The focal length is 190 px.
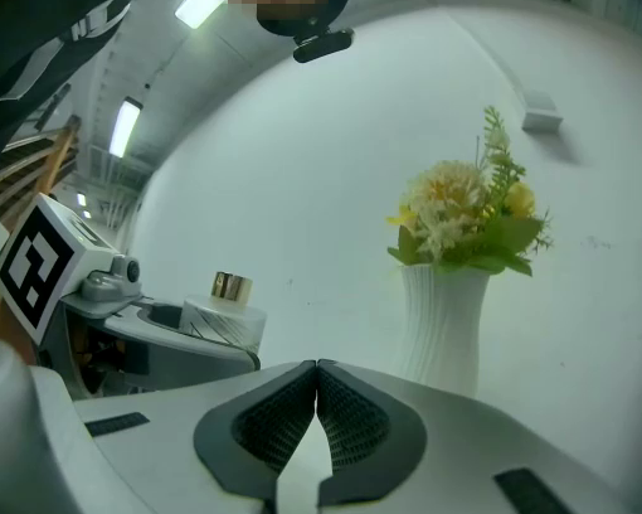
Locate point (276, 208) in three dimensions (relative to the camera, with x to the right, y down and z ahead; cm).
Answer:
(-12.2, -13.3, 50.3)

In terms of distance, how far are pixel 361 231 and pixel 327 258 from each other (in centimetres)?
8.5

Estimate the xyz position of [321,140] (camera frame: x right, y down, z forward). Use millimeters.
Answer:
(2, -325, 484)

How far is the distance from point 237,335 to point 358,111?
0.578 metres

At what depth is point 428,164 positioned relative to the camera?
0.305 m

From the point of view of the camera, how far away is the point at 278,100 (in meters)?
0.719

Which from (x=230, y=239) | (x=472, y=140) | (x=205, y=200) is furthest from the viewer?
(x=205, y=200)

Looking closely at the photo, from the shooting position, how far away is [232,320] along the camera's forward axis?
11.9cm

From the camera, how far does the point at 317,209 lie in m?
0.419

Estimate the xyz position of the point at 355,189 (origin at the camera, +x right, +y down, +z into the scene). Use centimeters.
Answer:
(7.2, -14.0, 37.9)

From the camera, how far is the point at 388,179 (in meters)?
0.344

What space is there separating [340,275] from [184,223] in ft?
3.022

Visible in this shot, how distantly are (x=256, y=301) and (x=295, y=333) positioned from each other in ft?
0.476

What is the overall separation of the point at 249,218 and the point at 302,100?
0.518m

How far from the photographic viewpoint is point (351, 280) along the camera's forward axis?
1.089 ft

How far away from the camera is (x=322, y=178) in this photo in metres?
0.439

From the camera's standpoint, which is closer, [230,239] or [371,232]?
[371,232]

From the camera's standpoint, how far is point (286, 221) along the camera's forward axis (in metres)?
0.468

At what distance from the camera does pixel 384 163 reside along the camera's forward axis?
1.174 feet

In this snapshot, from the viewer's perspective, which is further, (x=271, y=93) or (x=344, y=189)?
(x=271, y=93)

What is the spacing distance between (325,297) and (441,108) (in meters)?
0.476

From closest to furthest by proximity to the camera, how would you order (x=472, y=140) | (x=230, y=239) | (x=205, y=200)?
(x=472, y=140)
(x=230, y=239)
(x=205, y=200)

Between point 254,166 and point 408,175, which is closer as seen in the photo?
point 408,175
